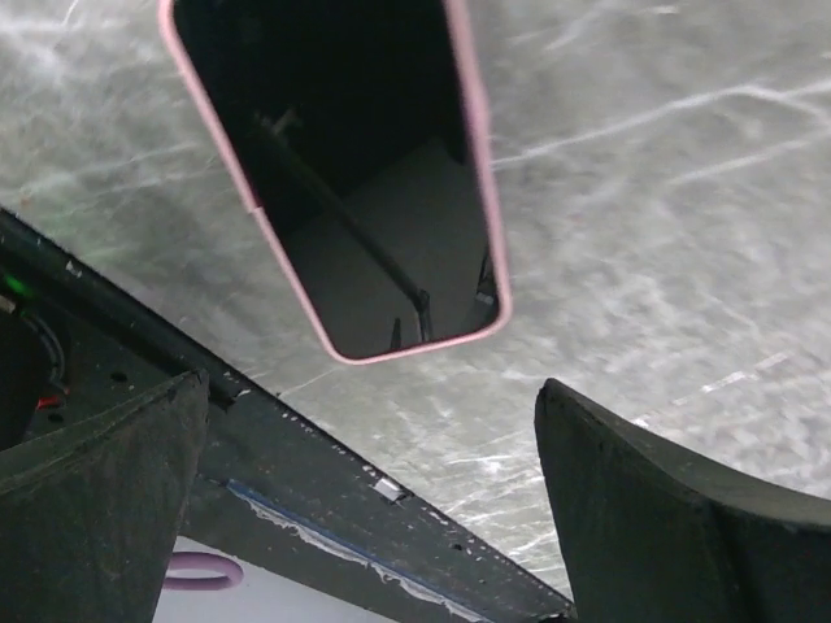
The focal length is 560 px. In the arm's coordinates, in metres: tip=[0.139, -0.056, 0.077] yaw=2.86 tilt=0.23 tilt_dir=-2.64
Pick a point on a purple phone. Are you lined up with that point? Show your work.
Purple phone: at (335, 85)
Spot straight below the gripper: (346, 243)
Gap right in the image: about -0.001 m
Gap up in the image: about 0.055 m
Image right, in the arm's axes = (cos(yaw), sin(yaw)) = (cos(2.86), sin(2.86)) = (-0.961, 0.278)
Image up, in the arm's axes = (-sin(yaw), cos(yaw)) = (-0.278, -0.961)
Move = gap right * image right + gap up * image up = -0.001 * (-0.961, 0.278) + 0.055 * (-0.278, -0.961) = (-0.014, -0.053) m
New position = tip + move = (0.139, -0.056) + (-0.014, -0.053) = (0.125, -0.109) m
Distance to move = sqrt((-0.014)^2 + (-0.053)^2) = 0.055 m
Lined up (within 0.02 m)? 0.055 >= 0.02, so no
